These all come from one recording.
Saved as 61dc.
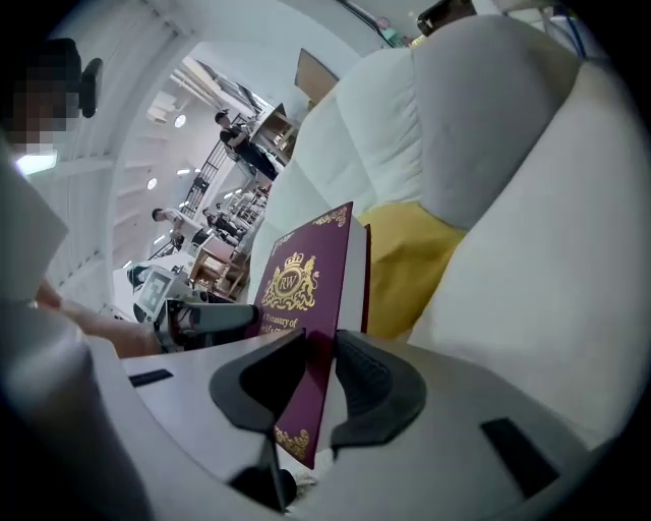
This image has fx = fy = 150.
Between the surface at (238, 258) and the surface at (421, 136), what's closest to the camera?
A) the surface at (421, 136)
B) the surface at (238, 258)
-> A)
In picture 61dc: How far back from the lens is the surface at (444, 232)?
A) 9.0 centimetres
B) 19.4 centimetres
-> B)
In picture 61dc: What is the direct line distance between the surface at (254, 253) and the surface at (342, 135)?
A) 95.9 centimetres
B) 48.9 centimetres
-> B)
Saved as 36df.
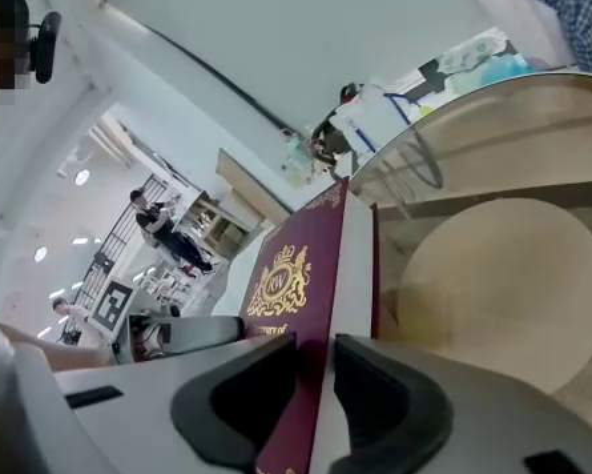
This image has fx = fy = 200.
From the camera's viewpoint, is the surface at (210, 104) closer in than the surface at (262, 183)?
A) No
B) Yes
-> B)
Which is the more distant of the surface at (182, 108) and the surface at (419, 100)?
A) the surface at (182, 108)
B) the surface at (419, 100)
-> A)
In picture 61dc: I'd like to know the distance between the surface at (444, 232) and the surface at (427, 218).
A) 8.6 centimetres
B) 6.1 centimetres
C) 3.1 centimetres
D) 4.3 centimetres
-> D)
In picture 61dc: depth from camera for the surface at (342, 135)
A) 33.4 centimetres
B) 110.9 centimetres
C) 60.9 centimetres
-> A)
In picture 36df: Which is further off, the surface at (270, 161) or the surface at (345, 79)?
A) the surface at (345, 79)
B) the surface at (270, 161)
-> B)
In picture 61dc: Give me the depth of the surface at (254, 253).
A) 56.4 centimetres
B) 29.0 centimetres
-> A)
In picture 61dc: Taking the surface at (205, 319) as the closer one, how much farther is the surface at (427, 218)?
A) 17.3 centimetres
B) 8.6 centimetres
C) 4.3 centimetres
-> B)
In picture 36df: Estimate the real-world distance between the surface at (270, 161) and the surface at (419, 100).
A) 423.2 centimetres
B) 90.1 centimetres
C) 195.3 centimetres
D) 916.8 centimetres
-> B)
